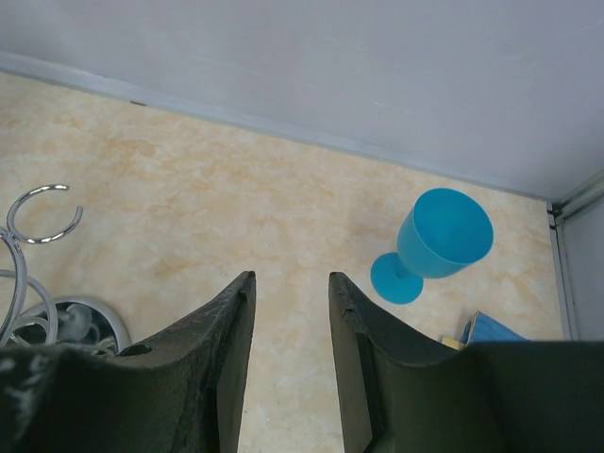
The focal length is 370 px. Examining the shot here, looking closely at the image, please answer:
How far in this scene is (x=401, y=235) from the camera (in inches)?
15.63

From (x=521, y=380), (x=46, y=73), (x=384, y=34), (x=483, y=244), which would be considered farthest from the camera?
(x=46, y=73)

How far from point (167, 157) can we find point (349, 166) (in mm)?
279

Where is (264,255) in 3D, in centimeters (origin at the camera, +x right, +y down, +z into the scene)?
(-5.0, 3.5, 50.0)

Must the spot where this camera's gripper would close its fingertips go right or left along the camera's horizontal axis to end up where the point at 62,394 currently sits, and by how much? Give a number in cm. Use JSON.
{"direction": "left", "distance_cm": 1.8}

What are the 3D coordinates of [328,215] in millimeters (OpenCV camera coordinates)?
(39, -20, 540)

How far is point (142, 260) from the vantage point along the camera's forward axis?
0.48 metres

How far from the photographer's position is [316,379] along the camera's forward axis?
0.44 meters

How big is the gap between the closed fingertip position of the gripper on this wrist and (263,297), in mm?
335

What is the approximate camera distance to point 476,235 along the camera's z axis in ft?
1.26

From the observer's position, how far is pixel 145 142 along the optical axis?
0.56 m

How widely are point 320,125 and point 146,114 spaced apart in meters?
0.28

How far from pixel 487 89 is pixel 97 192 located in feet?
1.78

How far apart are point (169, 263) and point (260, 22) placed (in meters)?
0.33

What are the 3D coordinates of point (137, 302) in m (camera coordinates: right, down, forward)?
(-0.202, 0.090, 0.452)

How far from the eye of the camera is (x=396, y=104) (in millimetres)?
527

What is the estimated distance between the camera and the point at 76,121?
22.09 inches

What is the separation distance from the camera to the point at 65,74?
597mm

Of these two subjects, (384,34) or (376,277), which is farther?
(376,277)

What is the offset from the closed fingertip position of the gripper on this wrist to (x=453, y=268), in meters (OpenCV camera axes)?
(0.150, 0.018, 0.208)

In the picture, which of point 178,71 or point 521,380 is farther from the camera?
point 178,71

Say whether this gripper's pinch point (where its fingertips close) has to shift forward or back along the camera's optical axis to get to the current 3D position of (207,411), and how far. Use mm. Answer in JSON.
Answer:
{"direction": "back", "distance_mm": 79}

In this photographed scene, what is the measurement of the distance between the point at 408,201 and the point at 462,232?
0.564ft

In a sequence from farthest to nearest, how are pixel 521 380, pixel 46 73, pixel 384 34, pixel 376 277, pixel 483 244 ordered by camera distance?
pixel 46 73
pixel 376 277
pixel 384 34
pixel 483 244
pixel 521 380

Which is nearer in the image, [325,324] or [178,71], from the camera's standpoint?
[325,324]

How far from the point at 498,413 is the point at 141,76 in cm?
66.5

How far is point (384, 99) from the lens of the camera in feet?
1.72
